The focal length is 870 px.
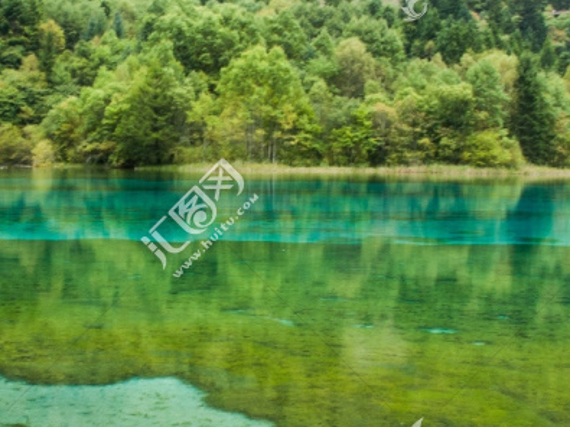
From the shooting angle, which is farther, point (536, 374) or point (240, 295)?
point (240, 295)

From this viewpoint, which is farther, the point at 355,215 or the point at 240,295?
the point at 355,215

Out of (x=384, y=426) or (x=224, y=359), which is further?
(x=224, y=359)

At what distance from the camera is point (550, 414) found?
41.3ft

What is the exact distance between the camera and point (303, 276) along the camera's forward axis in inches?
962

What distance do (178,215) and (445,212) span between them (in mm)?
14572

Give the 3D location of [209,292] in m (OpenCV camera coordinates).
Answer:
(-1.91, 1.99, 21.75)

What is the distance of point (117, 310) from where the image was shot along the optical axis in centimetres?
1902

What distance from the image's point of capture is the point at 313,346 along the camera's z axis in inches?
634

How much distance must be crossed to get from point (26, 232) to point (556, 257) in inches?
758

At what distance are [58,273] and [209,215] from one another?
62.7 feet

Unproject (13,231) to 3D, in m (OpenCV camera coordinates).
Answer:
(-10.69, 0.71, 33.22)

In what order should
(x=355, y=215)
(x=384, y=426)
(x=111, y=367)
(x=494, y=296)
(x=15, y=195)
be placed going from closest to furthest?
(x=384, y=426), (x=111, y=367), (x=494, y=296), (x=355, y=215), (x=15, y=195)

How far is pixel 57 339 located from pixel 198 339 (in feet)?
8.85

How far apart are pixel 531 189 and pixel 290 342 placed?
5995 centimetres

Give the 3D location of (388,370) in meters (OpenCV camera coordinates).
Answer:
(1.70, 2.60, 14.62)

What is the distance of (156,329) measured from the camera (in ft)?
56.9

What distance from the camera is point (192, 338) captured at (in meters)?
16.7

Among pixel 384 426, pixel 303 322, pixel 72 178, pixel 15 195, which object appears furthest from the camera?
pixel 72 178

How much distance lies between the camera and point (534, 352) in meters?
16.3

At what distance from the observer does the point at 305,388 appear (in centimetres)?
1338

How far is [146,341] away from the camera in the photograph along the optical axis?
1629 centimetres

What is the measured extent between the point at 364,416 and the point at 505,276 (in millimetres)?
14350
